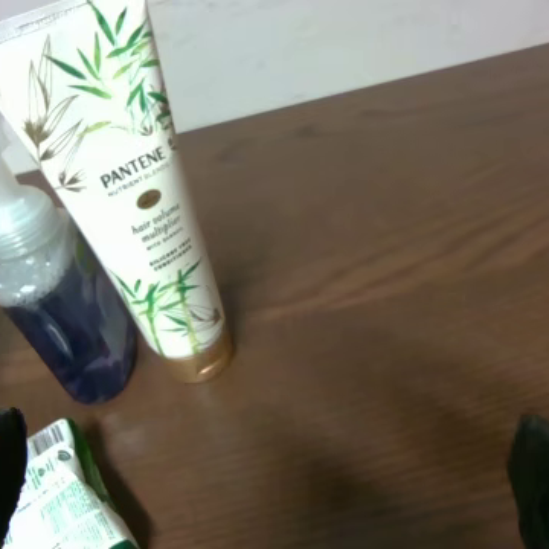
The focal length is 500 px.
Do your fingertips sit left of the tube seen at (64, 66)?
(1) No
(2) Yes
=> (1)
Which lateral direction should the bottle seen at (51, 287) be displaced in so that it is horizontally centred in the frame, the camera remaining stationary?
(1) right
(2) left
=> (1)
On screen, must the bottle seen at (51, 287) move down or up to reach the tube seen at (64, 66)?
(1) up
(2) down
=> (1)
